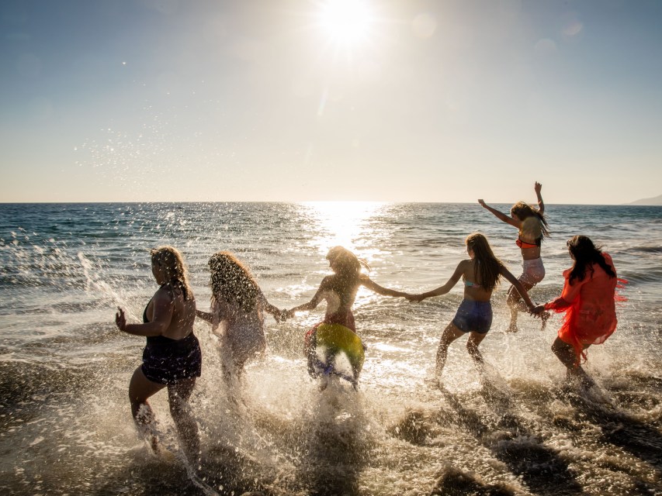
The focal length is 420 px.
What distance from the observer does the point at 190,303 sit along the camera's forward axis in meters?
4.09

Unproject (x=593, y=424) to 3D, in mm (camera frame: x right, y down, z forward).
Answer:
(2857, 1926, 4707)

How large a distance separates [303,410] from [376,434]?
3.17 ft

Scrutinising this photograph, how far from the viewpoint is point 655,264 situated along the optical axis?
1742 cm

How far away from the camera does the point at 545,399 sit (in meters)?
5.41

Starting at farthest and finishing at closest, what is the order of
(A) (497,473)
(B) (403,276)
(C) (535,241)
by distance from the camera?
(B) (403,276) > (C) (535,241) > (A) (497,473)

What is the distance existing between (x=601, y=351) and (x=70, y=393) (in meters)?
8.29

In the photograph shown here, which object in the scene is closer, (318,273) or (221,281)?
(221,281)

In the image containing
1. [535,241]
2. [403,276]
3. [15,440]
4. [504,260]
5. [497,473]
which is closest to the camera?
[497,473]

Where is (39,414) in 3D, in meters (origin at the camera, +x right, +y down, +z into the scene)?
(-3.68, 2.10, 5.26)

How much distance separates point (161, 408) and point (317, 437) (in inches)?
80.1

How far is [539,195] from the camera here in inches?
316

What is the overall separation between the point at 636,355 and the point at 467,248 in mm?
3703

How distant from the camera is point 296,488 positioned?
3.74 meters

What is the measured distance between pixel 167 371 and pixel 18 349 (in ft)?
17.5

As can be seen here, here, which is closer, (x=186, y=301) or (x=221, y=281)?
(x=186, y=301)

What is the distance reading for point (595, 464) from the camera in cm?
394

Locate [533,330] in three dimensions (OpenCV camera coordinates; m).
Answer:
(4.22, 1.73, 8.98)

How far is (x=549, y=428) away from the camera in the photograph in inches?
183

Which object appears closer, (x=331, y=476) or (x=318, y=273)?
(x=331, y=476)

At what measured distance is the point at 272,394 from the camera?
5531mm

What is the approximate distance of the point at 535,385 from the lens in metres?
5.86

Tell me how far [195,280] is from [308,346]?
916 centimetres
